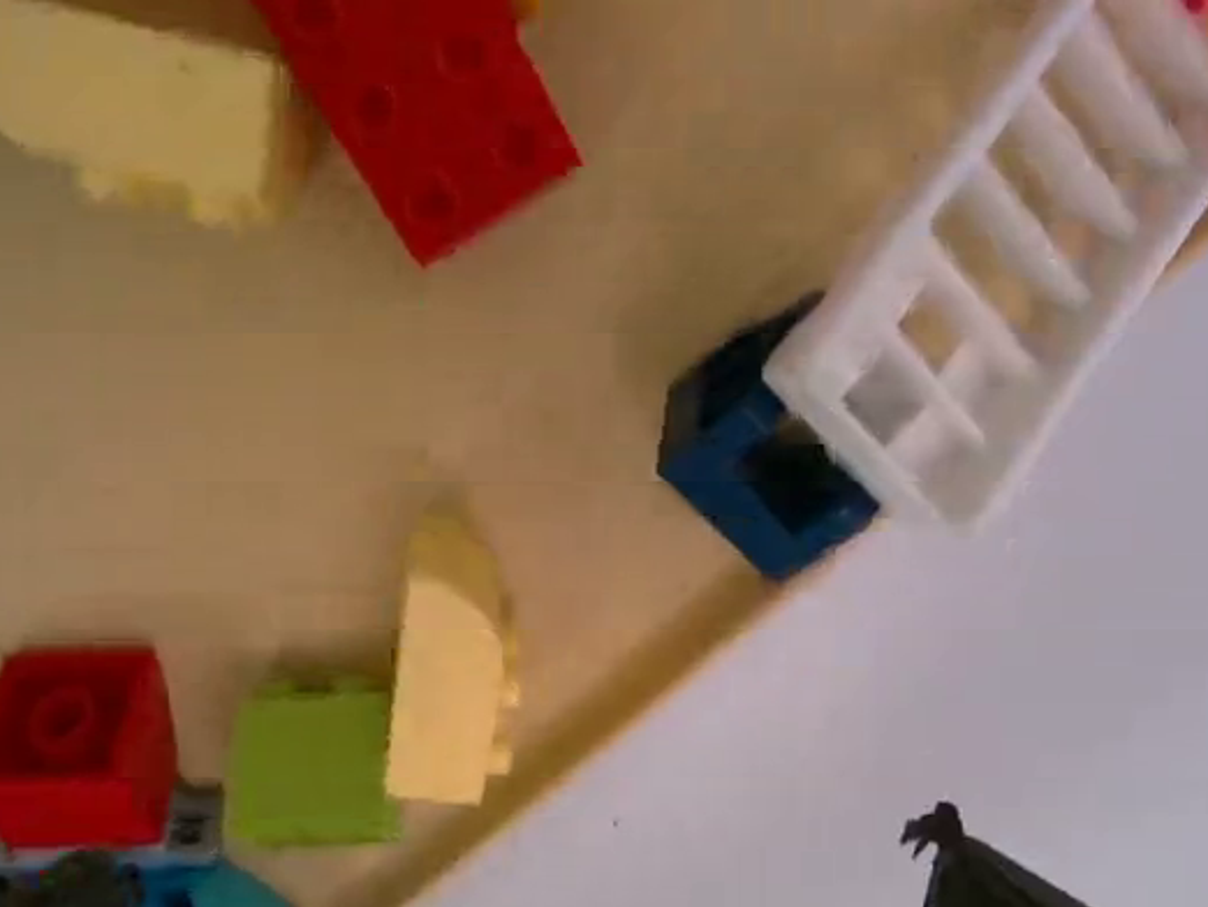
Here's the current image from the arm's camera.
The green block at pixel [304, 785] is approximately 3.1 cm in width.
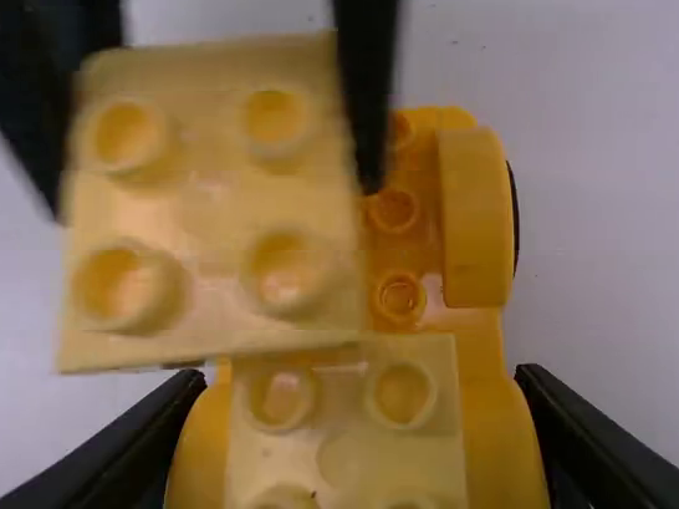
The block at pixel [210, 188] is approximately 3.2 cm in width.
